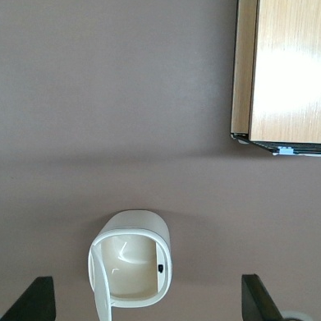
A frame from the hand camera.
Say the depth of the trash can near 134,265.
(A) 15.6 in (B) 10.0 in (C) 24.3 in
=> (C)
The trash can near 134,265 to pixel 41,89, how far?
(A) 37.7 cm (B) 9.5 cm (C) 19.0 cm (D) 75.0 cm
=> (A)
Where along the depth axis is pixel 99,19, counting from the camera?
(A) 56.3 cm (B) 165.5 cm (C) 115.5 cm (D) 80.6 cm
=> (A)
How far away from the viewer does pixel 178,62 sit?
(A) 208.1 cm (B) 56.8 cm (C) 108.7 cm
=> (B)
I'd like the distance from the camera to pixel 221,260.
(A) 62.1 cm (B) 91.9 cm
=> (A)
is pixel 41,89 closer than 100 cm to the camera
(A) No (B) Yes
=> (B)
